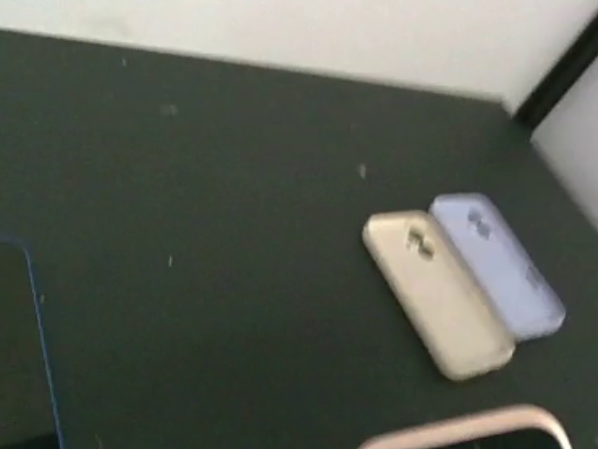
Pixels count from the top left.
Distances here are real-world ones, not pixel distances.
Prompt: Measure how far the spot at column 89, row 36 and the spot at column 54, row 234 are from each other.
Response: 21.9 centimetres

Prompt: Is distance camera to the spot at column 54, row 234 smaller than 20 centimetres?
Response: no

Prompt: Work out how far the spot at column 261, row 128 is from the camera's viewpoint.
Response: 57.2 centimetres

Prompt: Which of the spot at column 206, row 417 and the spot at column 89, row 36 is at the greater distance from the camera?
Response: the spot at column 89, row 36

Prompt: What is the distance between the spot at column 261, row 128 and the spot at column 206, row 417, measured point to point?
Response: 28.7 centimetres

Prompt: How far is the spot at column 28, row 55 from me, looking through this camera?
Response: 51.2 centimetres

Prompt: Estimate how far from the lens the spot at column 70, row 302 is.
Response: 37.9 centimetres

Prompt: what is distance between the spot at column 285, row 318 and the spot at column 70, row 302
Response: 13.8 centimetres

